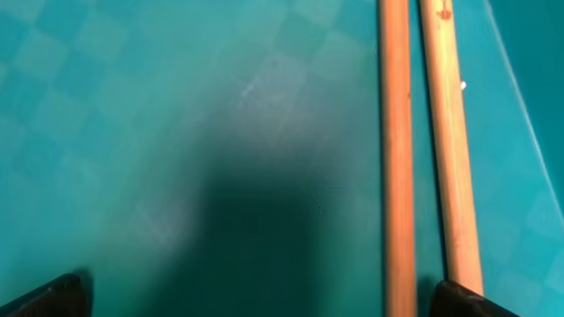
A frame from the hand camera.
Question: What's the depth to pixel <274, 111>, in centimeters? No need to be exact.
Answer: 10 cm.

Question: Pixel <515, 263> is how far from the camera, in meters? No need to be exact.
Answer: 0.10 m.

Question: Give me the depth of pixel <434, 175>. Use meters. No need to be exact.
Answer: 0.10 m.

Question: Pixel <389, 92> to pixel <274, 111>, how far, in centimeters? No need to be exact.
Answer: 3 cm.

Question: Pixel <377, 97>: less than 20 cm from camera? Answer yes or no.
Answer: Yes.

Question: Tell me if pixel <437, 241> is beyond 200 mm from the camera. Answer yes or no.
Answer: No.

